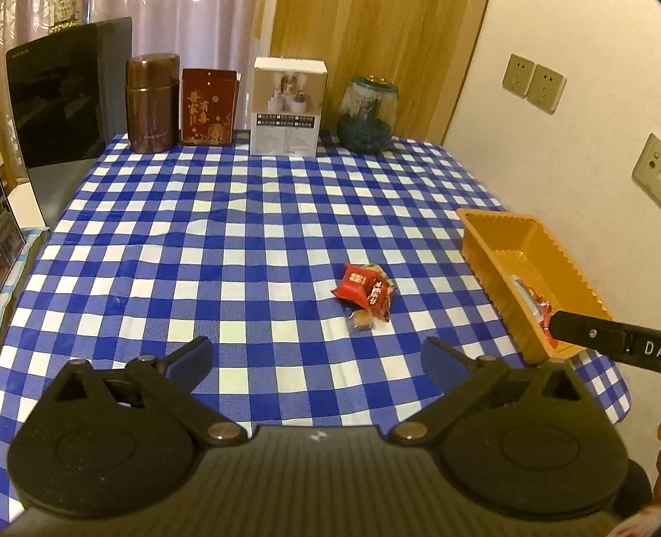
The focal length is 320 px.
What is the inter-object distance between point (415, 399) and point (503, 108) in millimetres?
663

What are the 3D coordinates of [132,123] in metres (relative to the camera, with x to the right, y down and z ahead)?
(-0.382, -0.281, 0.484)

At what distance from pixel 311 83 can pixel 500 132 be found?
449mm

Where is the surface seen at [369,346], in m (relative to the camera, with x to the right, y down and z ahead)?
(0.042, 0.084, 0.335)

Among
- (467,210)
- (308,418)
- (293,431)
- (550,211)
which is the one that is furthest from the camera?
(550,211)

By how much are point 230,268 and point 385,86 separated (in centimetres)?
48.7

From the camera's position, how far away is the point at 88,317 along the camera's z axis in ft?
0.900

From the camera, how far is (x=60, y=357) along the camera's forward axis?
0.758 ft

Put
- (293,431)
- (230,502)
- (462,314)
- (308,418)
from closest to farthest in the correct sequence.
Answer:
(230,502) < (293,431) < (308,418) < (462,314)

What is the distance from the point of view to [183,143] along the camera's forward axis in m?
0.567

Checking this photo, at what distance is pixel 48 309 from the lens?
0.857 ft

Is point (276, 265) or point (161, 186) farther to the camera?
point (161, 186)

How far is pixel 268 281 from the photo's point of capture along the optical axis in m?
0.376

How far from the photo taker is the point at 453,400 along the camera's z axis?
0.234 ft

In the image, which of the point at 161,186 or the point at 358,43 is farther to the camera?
the point at 358,43

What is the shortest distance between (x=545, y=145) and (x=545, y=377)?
63.5 cm

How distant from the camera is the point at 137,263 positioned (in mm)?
345

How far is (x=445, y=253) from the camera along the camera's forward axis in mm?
477

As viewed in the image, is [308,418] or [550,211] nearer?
[308,418]

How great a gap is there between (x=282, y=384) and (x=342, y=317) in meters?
0.107

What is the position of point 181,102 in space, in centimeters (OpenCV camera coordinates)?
(-29.0, -32.4, 51.1)

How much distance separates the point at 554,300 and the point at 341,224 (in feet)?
1.276

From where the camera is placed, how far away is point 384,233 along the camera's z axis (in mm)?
483
